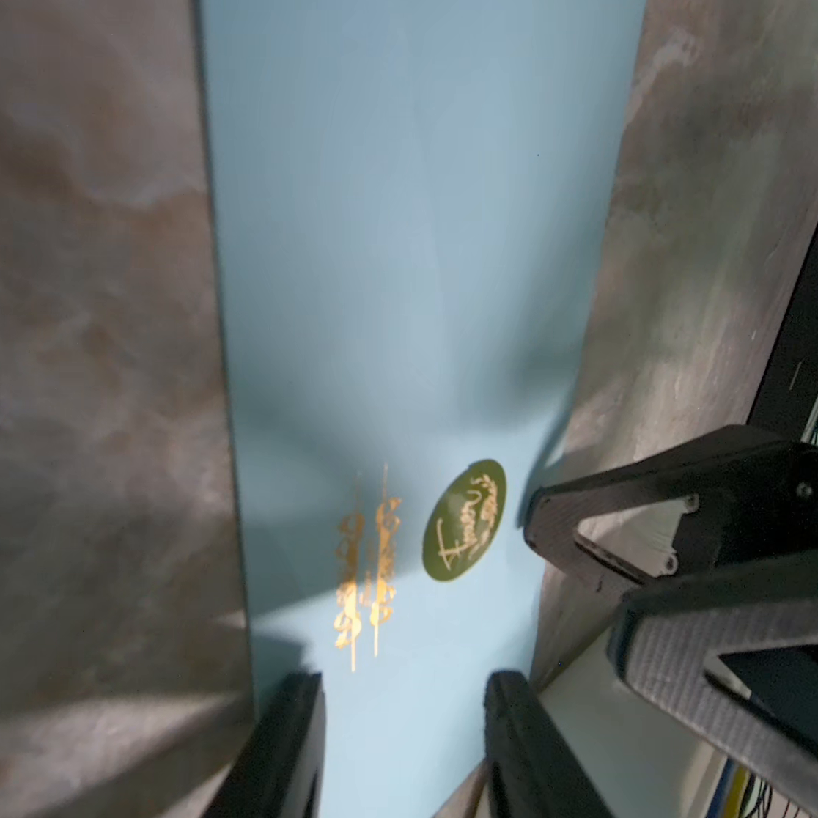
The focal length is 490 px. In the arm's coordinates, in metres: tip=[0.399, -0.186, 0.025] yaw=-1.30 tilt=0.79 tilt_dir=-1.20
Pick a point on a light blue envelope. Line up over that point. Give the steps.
Light blue envelope: pixel (419, 96)
Going straight down, the gripper lands at: (351, 642)
Gap right in the image ≈ 0.015 m
Gap up in the image ≈ 0.095 m
Image right, in the arm's axes = (cos(yaw), sin(yaw)) = (cos(-1.30), sin(-1.30)) = (0.267, -0.964)
Image up, in the arm's axes = (-sin(yaw), cos(yaw)) = (0.964, 0.267)
Move = gap right × image right + gap up × image up = 0.015 × (0.267, -0.964) + 0.095 × (0.964, 0.267) = (0.096, 0.011) m
Target = tip + move = (0.399, -0.186) + (0.096, 0.011) = (0.495, -0.175) m
Distance to move = √(0.096² + 0.011²) = 0.097 m
Lined up before moving (within 0.02 m)? 0.097 ≥ 0.02, so no
